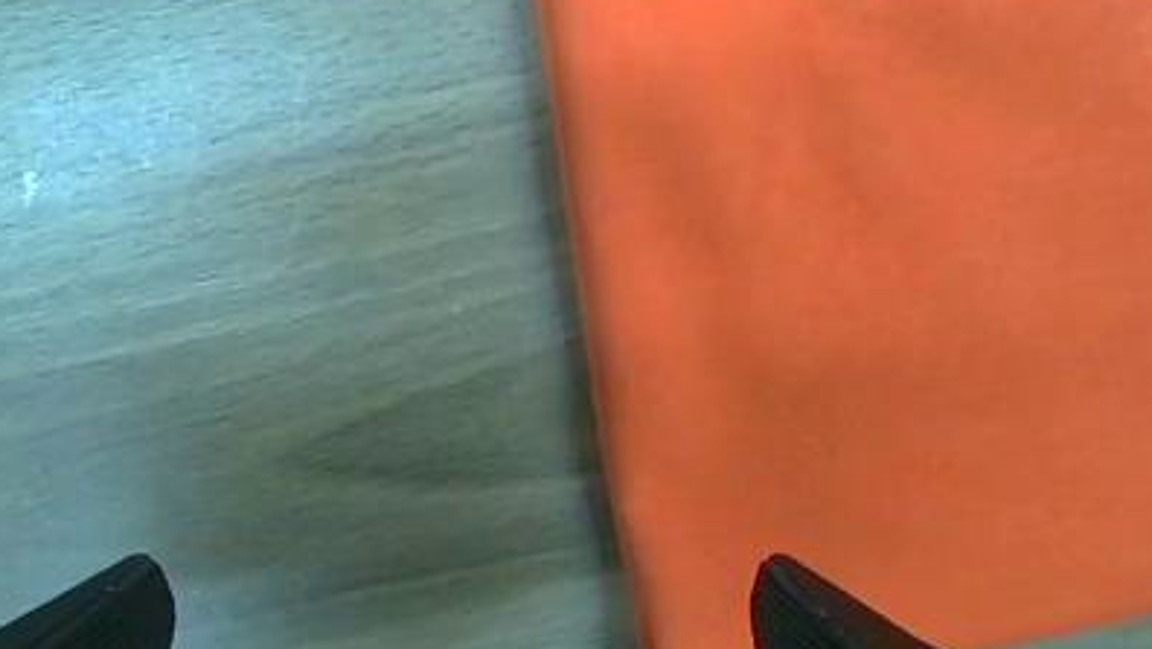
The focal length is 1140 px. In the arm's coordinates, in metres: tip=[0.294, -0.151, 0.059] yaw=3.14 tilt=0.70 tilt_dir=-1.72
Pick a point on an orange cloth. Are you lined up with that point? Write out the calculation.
Orange cloth: at (990, 56)
Where the gripper would land if it went straight down: (433, 504)
Offset right in the picture ~ 0.089 m
Offset up in the picture ~ 0.073 m
Picture right, in the arm's axes = (cos(yaw), sin(yaw)) = (cos(3.14), sin(3.14)) = (-1.000, 0.002)
Picture up, in the arm's axes = (-sin(yaw), cos(yaw)) = (-0.002, -1.000)
Move = offset right * picture right + offset up * picture up = 0.089 * (-1.000, 0.002) + 0.073 * (-0.002, -1.000) = (-0.089, -0.073) m
Target = tip + move = (0.294, -0.151) + (-0.089, -0.073) = (0.205, -0.224) m
Length of the move = sqrt((-0.089)**2 + (-0.073)**2) = 0.115 m
Lined up (within 0.02 m)? 0.115 >= 0.02, so no
